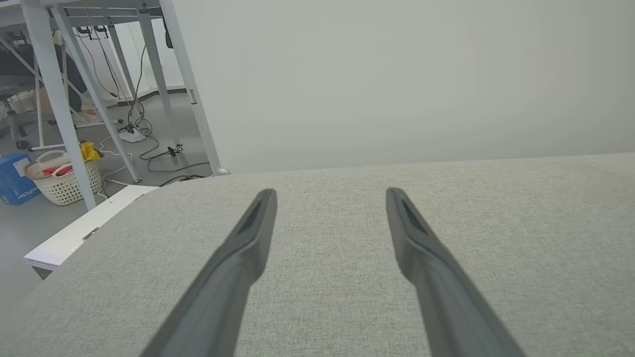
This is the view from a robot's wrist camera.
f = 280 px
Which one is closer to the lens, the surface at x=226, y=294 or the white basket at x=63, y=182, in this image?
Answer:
the surface at x=226, y=294
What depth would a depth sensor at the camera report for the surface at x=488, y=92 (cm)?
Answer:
56.9 cm
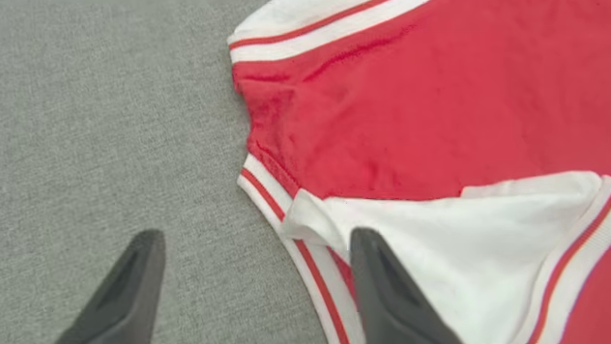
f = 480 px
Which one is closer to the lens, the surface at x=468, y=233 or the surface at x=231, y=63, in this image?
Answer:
the surface at x=468, y=233
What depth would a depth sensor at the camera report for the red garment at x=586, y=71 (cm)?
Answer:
25.8 cm
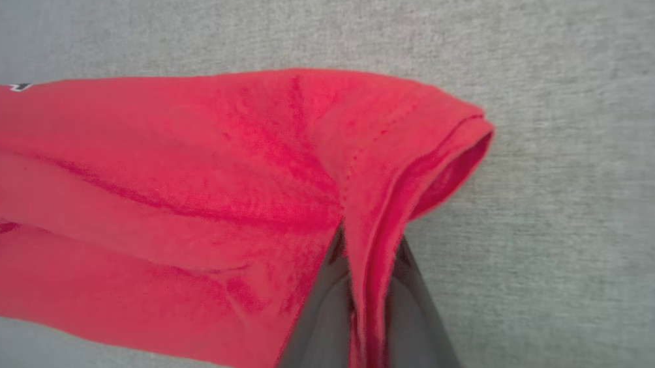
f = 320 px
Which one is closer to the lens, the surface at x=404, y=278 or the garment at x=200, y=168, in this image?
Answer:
the surface at x=404, y=278
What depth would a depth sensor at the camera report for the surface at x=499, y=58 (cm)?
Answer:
9.7 cm
